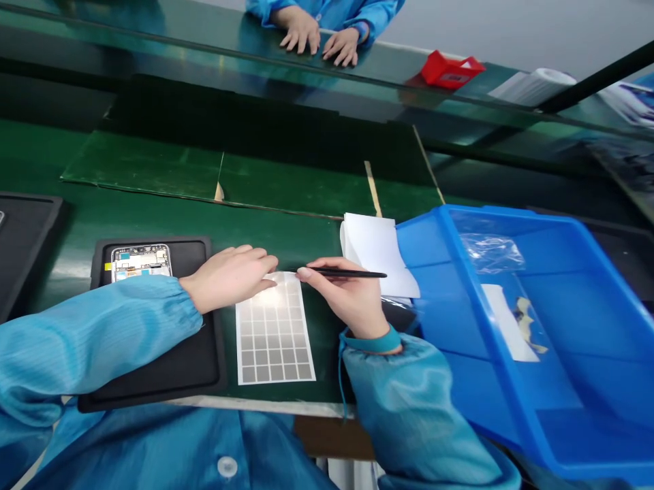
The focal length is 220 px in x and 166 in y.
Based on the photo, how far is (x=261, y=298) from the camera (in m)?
0.309

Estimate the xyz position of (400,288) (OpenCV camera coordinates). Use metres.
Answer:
(0.104, 0.092, 0.435)

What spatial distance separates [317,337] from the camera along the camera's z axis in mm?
331

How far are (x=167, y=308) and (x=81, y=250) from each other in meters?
0.195

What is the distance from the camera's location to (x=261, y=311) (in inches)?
11.90

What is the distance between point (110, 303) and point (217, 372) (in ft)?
0.553

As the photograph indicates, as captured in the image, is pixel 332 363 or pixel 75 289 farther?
pixel 332 363

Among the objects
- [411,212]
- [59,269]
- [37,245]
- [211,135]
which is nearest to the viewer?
[37,245]

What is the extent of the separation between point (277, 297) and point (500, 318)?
36.4 cm

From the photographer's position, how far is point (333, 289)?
30.0cm

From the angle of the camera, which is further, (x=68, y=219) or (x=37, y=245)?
(x=68, y=219)

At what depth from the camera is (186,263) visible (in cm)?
25.5

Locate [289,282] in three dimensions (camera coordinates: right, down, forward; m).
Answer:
(-0.053, 0.075, 0.336)

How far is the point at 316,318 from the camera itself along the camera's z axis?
0.338 meters

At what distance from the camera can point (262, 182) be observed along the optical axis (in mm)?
378

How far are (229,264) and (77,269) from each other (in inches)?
8.56

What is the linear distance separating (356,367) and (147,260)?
311 millimetres

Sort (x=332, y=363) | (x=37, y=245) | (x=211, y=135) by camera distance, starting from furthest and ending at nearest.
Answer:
1. (x=211, y=135)
2. (x=332, y=363)
3. (x=37, y=245)

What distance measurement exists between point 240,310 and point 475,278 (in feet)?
0.965

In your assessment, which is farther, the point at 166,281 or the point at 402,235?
the point at 402,235

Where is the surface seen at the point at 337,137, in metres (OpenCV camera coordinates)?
(0.020, -0.307, 0.520)

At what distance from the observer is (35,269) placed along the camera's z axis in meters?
0.147

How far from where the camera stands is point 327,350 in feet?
1.087
